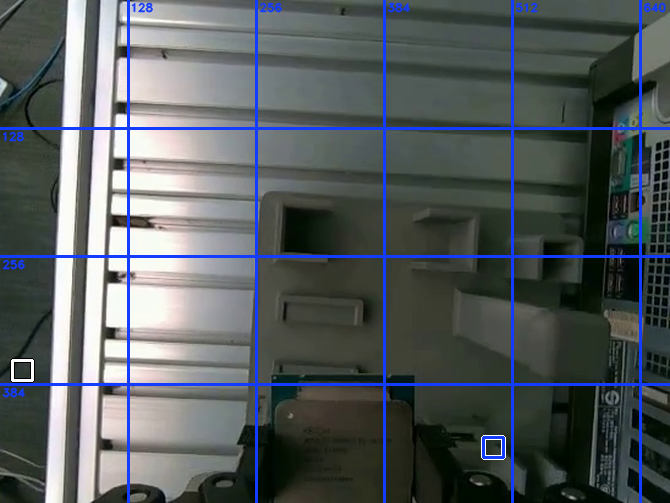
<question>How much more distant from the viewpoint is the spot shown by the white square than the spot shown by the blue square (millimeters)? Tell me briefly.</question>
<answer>Roughly 757 mm.</answer>
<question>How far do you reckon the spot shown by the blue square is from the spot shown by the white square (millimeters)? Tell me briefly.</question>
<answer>1149 mm</answer>
